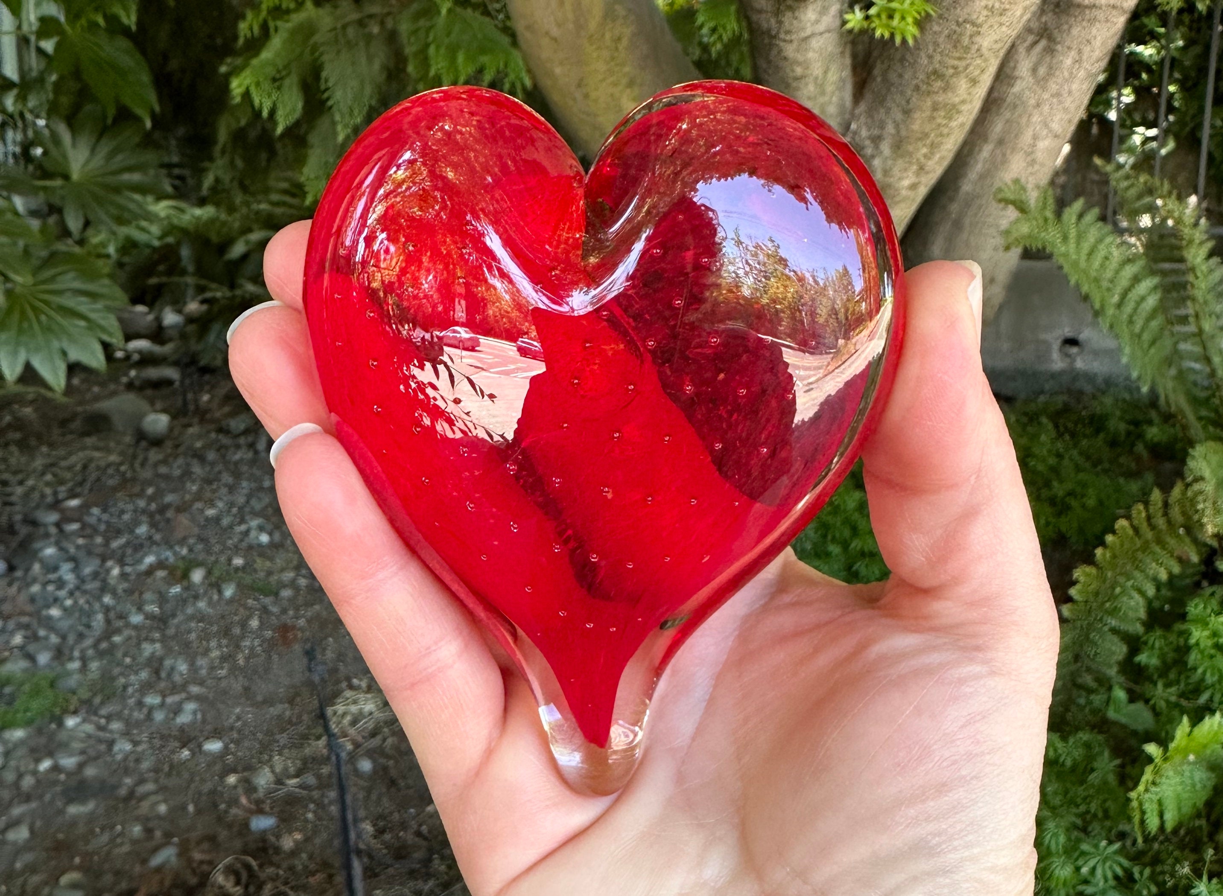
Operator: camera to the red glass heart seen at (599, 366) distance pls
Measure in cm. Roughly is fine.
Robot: 25 cm, roughly.
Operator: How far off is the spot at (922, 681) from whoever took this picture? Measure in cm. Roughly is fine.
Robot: Depth: 27 cm.
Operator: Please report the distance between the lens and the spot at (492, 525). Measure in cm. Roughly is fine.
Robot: 26 cm.
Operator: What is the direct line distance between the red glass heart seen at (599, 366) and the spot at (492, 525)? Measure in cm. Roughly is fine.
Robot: I get 3 cm.
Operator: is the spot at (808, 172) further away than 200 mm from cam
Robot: Yes.
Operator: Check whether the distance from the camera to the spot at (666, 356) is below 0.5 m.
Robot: Yes.
